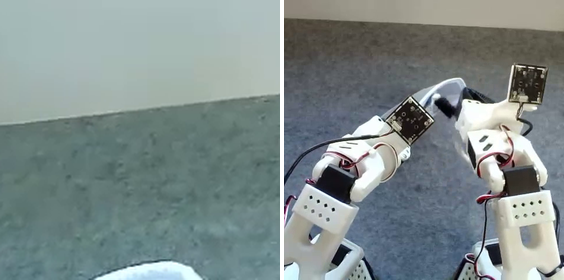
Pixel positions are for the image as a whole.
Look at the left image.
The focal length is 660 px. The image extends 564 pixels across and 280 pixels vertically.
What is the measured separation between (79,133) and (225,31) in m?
0.138

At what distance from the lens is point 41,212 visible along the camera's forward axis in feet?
1.504

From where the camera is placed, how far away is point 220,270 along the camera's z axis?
0.364 m

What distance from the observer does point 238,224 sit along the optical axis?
15.15 inches

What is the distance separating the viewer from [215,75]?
46.9cm

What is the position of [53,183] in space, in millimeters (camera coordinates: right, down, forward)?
(-60, 31, 477)

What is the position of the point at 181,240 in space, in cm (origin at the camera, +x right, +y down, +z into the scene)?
(2.4, 5.9, 39.2)

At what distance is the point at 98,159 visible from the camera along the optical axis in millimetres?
479

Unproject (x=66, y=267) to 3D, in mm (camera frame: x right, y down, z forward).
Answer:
(-45, 78, 410)

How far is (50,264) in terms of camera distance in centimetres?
41.7

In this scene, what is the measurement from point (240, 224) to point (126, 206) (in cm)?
8.3

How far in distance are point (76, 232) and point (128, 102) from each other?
4.71 inches

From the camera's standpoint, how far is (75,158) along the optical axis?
0.489m

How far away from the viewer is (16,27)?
0.489 m

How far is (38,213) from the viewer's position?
45.8 cm

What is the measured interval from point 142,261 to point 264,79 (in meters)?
0.159
